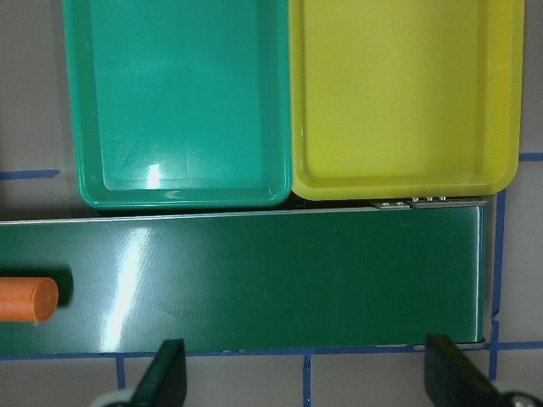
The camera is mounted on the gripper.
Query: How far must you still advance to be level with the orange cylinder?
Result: 238 mm
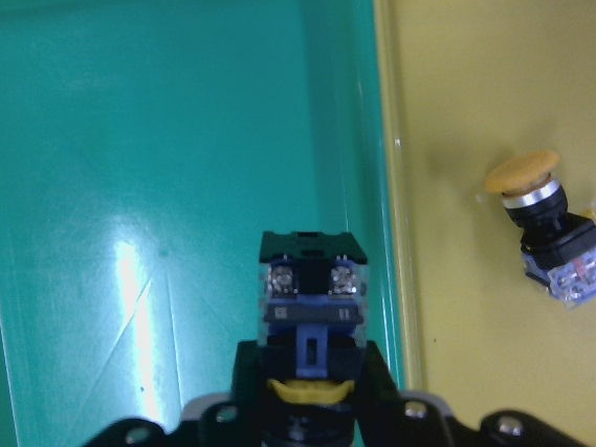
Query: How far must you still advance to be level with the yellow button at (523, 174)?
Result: 91 mm
